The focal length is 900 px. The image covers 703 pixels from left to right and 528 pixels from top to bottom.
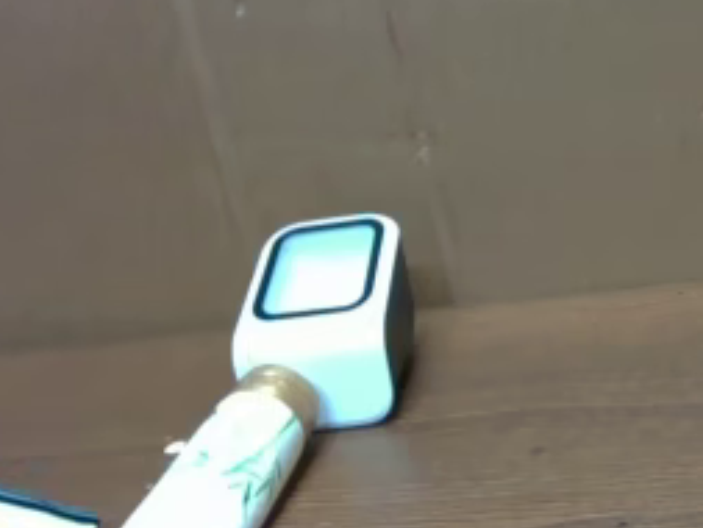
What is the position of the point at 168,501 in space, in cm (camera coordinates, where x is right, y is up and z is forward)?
(-8.1, -11.0, 43.5)

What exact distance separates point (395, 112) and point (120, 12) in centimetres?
19.6

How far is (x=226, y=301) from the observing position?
0.730m

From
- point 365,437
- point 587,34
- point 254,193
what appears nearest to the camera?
point 365,437

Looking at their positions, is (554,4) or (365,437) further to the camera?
(554,4)

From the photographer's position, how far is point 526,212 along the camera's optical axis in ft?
2.044

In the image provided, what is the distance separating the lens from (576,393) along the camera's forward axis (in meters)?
0.499

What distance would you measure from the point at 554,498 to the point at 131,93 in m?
0.433

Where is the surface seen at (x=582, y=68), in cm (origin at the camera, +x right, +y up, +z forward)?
(14.9, 12.7, 57.5)

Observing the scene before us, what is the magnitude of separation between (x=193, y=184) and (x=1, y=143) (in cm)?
14.8

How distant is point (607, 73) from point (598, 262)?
13.1 cm

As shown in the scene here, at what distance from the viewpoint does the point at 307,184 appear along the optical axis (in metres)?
0.670

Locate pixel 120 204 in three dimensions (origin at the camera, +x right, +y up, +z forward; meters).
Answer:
(-0.164, 0.043, 0.726)

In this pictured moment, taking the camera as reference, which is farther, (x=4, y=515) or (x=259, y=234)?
(x=259, y=234)

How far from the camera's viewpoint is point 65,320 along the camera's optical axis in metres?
0.786

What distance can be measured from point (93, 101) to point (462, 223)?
10.83 inches

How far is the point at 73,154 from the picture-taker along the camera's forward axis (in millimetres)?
724

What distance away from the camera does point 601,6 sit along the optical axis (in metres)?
0.557

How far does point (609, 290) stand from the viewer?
622mm

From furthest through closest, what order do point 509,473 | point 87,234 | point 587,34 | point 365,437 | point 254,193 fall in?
point 87,234 > point 254,193 > point 587,34 > point 365,437 > point 509,473

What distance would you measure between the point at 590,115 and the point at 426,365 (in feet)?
0.644

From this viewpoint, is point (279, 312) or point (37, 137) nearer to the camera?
point (279, 312)

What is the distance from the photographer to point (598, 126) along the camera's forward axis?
584 mm
